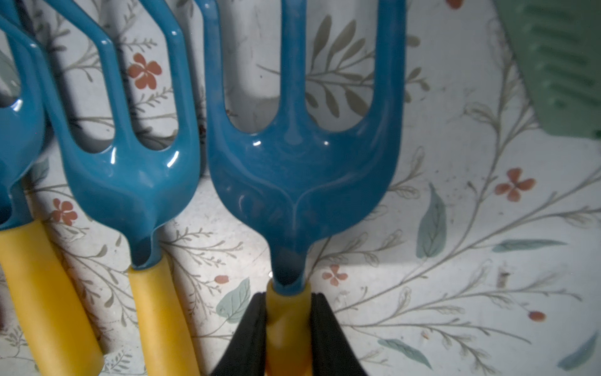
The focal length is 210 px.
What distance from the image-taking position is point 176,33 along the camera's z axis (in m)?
0.086

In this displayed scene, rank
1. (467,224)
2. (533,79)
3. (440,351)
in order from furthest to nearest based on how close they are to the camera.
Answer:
(440,351)
(467,224)
(533,79)

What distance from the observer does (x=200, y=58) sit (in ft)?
0.299

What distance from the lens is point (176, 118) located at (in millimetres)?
99

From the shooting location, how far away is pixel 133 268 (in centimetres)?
10.5

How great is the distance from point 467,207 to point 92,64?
0.182 metres

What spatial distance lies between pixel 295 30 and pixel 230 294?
0.129 meters

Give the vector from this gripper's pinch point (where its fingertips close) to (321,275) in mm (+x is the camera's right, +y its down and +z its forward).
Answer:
(15, -5, 19)

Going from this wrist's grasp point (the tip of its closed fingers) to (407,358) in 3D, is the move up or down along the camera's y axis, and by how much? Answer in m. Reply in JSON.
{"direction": "down", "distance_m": 0.045}

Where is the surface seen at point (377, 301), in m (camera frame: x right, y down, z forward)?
(0.047, 0.060, 0.115)

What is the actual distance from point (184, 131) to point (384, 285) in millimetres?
123

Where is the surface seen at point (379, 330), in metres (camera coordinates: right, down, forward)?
(0.050, 0.078, 0.120)

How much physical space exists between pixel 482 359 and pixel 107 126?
0.231 m

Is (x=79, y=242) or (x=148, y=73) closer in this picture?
(x=148, y=73)

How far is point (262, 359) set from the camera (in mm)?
75

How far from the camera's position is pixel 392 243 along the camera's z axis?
0.345ft

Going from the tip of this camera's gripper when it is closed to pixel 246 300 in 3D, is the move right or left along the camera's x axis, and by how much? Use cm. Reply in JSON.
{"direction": "left", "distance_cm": 2.7}

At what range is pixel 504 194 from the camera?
94mm

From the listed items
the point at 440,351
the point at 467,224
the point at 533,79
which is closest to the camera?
the point at 533,79

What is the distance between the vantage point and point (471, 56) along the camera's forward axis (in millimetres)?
81

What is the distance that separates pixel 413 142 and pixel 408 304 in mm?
81

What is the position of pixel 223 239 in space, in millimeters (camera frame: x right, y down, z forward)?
(-37, 27, 114)

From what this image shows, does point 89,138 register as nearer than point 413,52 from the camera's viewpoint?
No

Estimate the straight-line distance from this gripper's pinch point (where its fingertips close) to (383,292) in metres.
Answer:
0.052

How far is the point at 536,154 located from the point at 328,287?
109mm

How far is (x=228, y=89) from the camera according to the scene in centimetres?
9.3

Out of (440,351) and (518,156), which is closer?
(518,156)
